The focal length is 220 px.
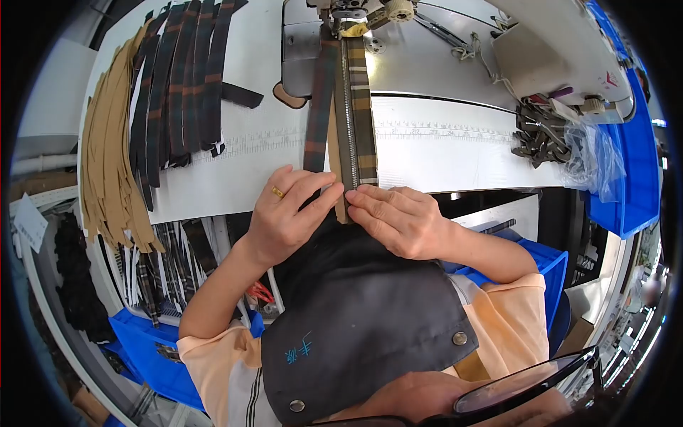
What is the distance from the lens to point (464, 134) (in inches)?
9.64

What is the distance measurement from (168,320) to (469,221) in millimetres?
876

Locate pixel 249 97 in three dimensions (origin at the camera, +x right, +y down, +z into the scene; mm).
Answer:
(-110, -140, 209)

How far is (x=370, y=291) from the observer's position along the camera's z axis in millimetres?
230

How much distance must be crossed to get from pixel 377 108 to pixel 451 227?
16.3cm

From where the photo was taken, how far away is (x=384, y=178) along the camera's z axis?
9.67 inches

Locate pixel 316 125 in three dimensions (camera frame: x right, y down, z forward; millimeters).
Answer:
(-31, -101, 222)

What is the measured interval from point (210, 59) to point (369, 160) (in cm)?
24.5

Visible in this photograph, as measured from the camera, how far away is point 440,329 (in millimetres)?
187

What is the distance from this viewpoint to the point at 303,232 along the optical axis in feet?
0.68

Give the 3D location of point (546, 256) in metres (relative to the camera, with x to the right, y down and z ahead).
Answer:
(0.594, 0.112, 0.430)

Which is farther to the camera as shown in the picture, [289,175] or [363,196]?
[363,196]

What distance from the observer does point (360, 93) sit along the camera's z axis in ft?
0.72

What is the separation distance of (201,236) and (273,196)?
263 mm

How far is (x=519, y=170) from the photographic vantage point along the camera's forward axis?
0.863 feet

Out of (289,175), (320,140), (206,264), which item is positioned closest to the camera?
(289,175)

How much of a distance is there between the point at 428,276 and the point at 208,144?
301mm

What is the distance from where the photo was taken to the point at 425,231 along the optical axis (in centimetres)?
19.5

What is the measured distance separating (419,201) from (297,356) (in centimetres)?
20.1

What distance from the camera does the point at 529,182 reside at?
269mm

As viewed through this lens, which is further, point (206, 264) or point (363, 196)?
point (206, 264)

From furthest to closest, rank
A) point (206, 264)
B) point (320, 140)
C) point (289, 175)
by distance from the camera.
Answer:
point (206, 264) > point (320, 140) > point (289, 175)

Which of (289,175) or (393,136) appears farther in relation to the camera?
(393,136)
